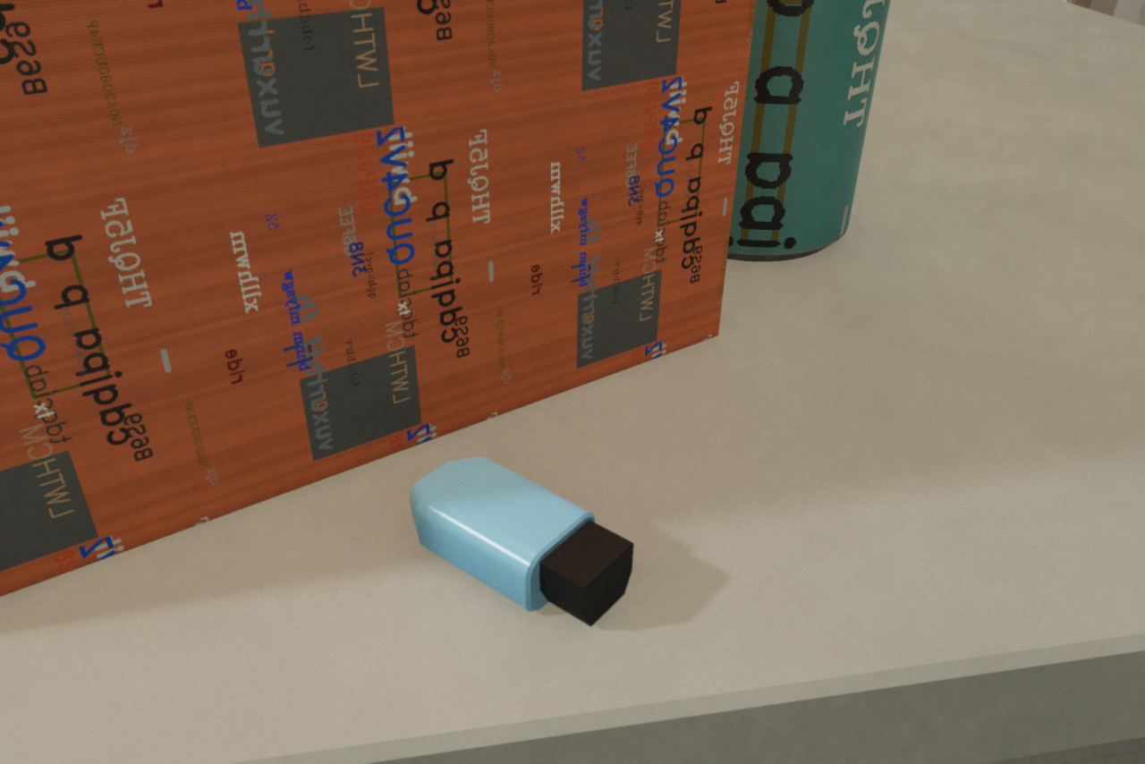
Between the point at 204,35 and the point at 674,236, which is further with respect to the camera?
the point at 674,236

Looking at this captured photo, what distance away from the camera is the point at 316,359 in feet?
0.591

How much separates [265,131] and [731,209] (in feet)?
0.383

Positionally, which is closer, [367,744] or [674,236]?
[367,744]

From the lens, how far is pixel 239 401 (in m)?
0.175

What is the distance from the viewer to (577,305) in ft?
0.700

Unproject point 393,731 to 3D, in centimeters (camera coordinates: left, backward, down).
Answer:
(2.8, -14.4, 5.4)

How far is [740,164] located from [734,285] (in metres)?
0.035

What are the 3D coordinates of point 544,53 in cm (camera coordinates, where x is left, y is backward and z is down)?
(0.5, -17.8, -6.3)

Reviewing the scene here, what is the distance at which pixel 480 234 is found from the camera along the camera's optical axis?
7.44 inches

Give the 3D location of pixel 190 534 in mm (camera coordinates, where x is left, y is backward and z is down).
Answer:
(75, -181, 30)

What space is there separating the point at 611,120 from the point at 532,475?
7.7 centimetres

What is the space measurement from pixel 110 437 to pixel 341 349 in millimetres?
44

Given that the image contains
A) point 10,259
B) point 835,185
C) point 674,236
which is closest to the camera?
point 10,259

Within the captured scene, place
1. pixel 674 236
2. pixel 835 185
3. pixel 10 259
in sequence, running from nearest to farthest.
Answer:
pixel 10 259, pixel 674 236, pixel 835 185

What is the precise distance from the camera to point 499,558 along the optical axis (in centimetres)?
16.0

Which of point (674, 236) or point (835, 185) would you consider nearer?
point (674, 236)

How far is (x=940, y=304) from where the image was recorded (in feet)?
0.873

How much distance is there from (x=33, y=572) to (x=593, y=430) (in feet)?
0.373

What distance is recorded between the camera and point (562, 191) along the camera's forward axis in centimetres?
19.6

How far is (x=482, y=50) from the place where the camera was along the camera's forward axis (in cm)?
17.1

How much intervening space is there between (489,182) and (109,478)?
0.294 feet

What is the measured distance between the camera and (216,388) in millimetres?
171
